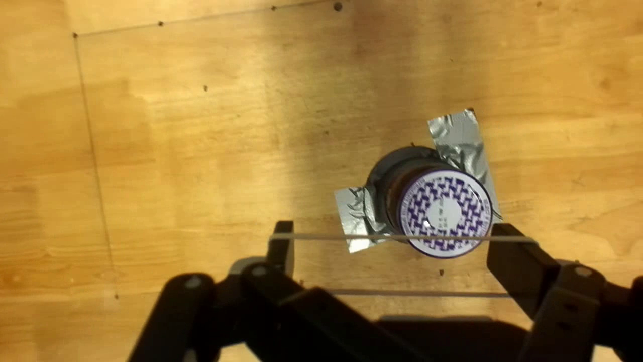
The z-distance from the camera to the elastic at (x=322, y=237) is 41 cm.
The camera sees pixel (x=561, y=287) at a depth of 10 cm.
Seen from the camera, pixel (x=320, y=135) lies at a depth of 40 cm.
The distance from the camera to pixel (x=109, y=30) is 41 cm.
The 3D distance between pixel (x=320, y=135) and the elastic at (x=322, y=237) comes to 11 cm.
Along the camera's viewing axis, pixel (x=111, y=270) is 44 cm out.
